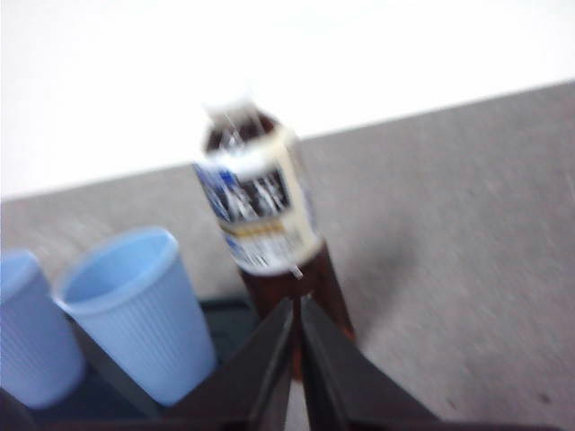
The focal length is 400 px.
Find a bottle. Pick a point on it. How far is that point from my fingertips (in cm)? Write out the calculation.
Where the fingertips would meet: pixel (297, 311), depth ≈ 12.3 cm
Bottle: pixel (248, 166), depth ≈ 20.0 cm
Ahead = object depth − fingertip depth = 20.0 − 12.3 = 7.7 cm
Right of the fingertips ≈ -2.4 cm
Down from the fingertips ≈ -5.3 cm
Distance = √(ahead² + right² + down²) = √(7.7² + (-2.4)² + (-5.3)²) = 9.7 cm
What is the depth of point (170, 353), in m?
0.274
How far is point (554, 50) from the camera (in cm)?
59.3
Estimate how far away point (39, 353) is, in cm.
31.5
